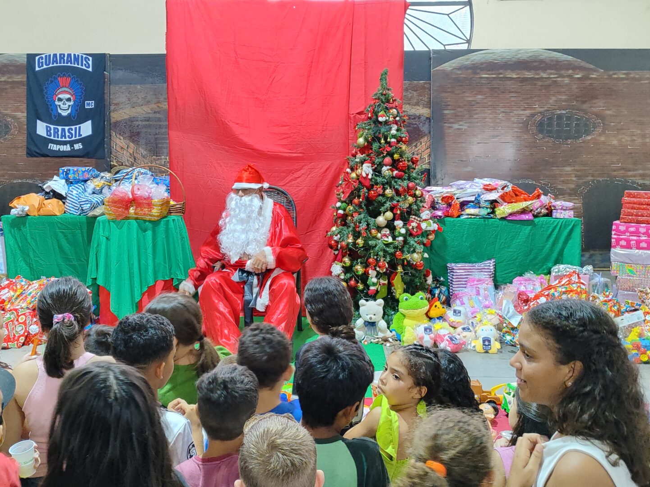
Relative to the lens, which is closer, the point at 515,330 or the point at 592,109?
the point at 515,330

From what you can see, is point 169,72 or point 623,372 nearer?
point 623,372

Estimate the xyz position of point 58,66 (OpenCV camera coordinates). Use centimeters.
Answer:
(-335, -223, 763)

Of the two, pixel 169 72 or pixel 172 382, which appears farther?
pixel 169 72

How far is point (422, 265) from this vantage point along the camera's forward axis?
5.44 metres

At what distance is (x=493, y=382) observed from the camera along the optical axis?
427 centimetres

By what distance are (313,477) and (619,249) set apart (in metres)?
5.77

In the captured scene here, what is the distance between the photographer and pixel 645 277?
6266 mm

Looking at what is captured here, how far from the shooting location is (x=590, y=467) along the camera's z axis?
4.28 ft

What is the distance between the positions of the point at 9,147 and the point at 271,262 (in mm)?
5113

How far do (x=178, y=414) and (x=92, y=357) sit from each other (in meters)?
0.47

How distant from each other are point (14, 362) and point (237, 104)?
117 inches

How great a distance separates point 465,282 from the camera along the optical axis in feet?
19.3

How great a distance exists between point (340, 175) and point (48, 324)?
3.91m

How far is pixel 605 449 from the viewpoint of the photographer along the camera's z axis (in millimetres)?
1337

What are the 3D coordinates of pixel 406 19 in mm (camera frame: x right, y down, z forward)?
(1055, -2910, 8147)

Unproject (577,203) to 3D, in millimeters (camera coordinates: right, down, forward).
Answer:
(3168, -504, 8053)

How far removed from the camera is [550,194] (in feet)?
25.6

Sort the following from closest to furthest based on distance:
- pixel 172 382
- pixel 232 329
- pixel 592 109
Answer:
pixel 172 382
pixel 232 329
pixel 592 109

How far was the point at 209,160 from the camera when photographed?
586cm

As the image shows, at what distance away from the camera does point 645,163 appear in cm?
803

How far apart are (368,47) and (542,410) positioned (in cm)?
460

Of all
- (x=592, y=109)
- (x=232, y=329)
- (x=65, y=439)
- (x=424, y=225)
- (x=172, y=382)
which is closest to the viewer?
(x=65, y=439)
